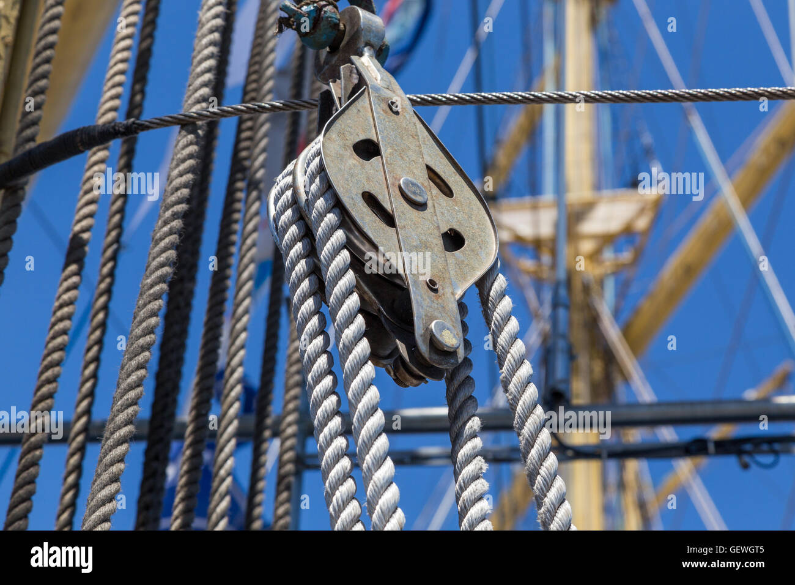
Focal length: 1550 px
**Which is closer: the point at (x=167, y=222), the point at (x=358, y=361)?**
the point at (x=358, y=361)

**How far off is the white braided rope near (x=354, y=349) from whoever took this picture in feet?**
about 4.2 feet

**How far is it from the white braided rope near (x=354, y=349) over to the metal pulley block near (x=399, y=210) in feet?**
about 0.5 feet

